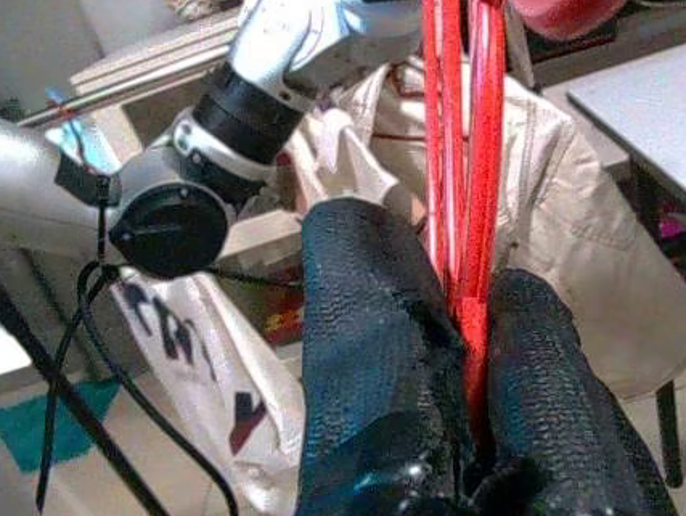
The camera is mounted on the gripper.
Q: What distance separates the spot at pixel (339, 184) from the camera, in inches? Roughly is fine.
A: About 32 in from the camera.
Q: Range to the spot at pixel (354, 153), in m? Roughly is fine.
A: About 0.79 m.
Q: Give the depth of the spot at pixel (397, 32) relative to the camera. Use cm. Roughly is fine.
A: About 32 cm from the camera.
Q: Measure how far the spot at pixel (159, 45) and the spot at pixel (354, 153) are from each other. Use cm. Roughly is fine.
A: The distance is about 43 cm.
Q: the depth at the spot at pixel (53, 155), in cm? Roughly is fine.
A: The depth is 37 cm.
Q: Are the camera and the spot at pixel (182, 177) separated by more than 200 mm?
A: yes
